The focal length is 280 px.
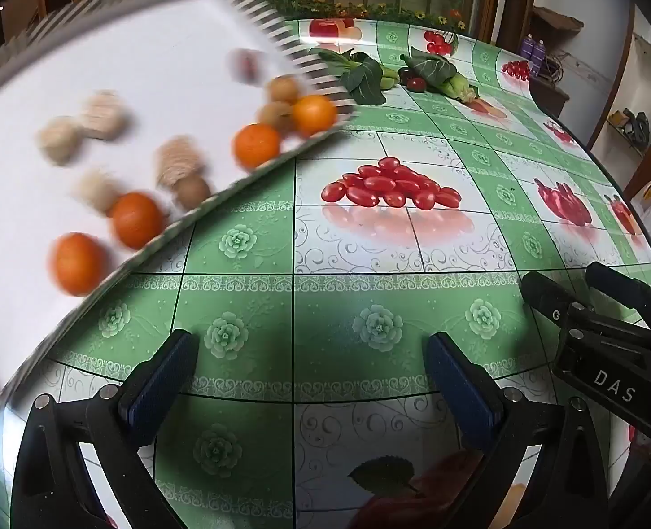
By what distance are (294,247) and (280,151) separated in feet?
0.190

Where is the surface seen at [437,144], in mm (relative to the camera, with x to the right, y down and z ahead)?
(99, -104, 212)

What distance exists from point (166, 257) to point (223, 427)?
95 mm

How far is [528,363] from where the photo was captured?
4.29 inches

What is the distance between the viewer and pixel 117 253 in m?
0.110

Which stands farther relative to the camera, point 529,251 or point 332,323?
point 529,251

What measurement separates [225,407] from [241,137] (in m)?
0.136

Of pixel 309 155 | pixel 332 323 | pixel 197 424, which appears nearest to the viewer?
pixel 197 424

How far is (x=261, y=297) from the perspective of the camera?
0.413ft

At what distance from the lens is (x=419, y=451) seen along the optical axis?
0.087 metres

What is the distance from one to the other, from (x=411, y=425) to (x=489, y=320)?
68 mm

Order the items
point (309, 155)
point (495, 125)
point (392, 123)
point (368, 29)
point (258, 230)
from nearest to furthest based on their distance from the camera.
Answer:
point (258, 230) < point (309, 155) < point (392, 123) < point (495, 125) < point (368, 29)

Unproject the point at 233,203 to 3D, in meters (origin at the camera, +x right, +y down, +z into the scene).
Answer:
(-0.056, -0.037, 0.159)

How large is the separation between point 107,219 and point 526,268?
0.244 m

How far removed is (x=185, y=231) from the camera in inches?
5.75

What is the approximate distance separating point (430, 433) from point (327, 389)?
0.048 m

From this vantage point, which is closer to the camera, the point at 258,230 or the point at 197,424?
the point at 197,424

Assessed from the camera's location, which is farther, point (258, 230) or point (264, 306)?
point (258, 230)

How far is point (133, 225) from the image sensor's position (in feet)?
0.337

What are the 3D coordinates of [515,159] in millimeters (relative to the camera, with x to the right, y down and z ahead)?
(198, -107, 221)

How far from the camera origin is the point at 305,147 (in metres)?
0.164

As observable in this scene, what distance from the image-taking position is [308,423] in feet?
0.310

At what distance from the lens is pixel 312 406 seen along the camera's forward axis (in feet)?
0.324
